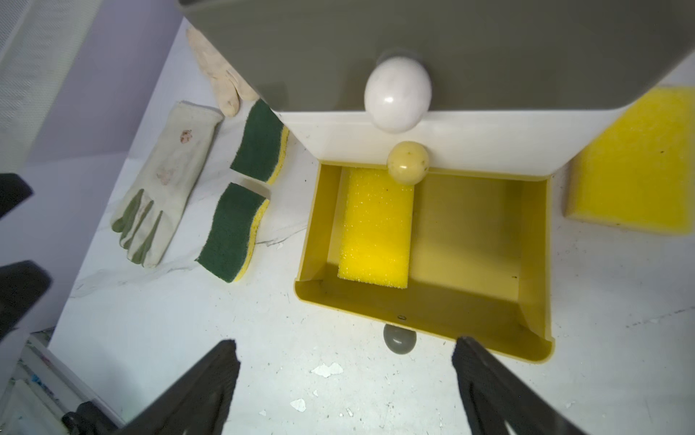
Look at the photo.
to point at the round knob at (399, 85) how must the gripper move in left right and up down
Right: 21mm; up: 87mm.
sideways move needed to align with the yellow drawer at (476, 292)?
Right: 125mm.
On which side, left or right, of the fingers is the yellow sponge at (375, 248)?
Right.
